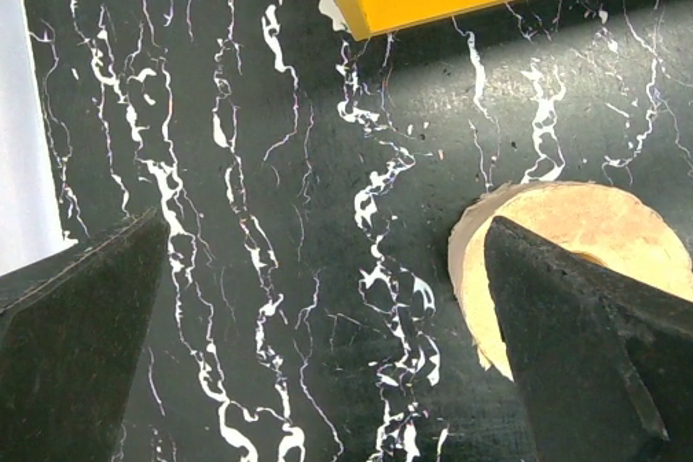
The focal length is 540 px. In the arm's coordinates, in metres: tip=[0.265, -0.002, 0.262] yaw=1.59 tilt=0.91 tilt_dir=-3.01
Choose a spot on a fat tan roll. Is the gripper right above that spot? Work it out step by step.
Fat tan roll: pixel (602, 223)
Spot straight below the gripper: (374, 191)
Gap right in the image ≈ 0.122 m
Gap up in the image ≈ -0.011 m
Image right, in the arm's axes = (cos(yaw), sin(yaw)) = (cos(1.59), sin(1.59)) = (-0.019, 1.000)
Image up, in the arm's axes = (-sin(yaw), cos(yaw)) = (-1.000, -0.019)
Move = gap right · image right + gap up · image up = 0.122 · (-0.019, 1.000) + (-0.011) · (-1.000, -0.019) = (0.009, 0.122) m
Target = tip + move = (0.265, -0.002) + (0.009, 0.122) = (0.274, 0.120) m
Length of the move = √(0.009² + 0.122²) = 0.122 m
Lined up (within 0.02 m)? 0.122 ≥ 0.02, so no
